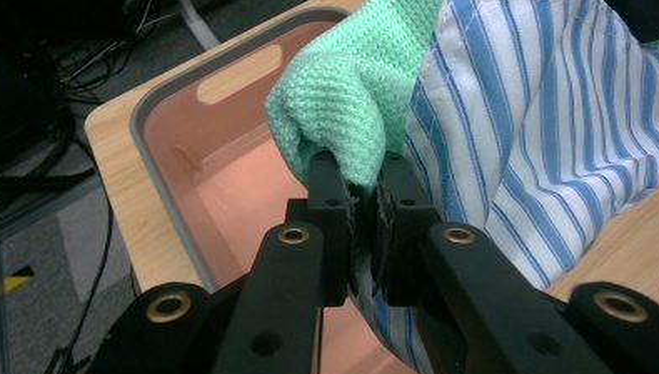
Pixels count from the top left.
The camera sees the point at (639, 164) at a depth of five inches.
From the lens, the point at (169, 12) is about sixty-eight inches away.
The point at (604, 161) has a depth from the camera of five inches.
